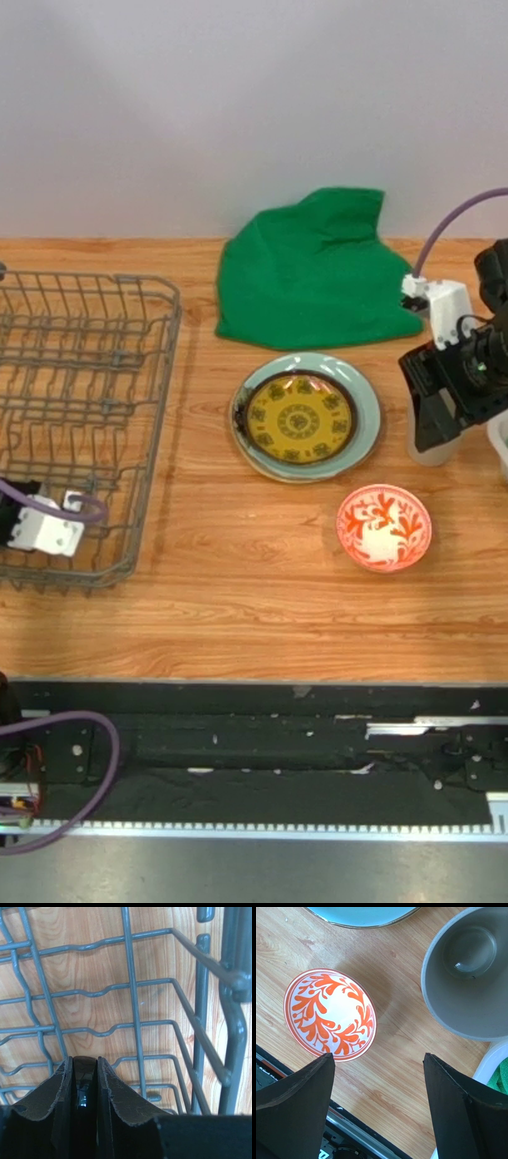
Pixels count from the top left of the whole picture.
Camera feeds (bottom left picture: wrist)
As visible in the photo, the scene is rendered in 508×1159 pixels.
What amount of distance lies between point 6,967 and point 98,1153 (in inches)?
5.13

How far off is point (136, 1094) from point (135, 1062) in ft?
0.332

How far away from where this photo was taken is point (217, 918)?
0.470 feet

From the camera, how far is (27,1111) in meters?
0.065

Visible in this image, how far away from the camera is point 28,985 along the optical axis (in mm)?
159

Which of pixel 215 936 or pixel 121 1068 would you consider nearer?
pixel 215 936

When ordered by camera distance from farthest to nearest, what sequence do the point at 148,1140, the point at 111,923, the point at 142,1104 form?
the point at 111,923 → the point at 142,1104 → the point at 148,1140

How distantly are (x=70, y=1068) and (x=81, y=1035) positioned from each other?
0.212 feet

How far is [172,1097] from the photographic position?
21.1 centimetres

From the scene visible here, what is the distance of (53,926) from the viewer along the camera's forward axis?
0.141 m

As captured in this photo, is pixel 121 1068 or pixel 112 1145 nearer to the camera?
pixel 112 1145

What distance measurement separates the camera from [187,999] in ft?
0.537

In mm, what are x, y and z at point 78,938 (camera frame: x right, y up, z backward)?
(-30, 59, -145)

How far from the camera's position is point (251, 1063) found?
7.67 inches

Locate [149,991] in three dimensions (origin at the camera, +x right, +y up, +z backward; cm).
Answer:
(1.5, 2.7, -16.4)

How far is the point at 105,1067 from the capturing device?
0.121 m

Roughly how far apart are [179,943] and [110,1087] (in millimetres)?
100
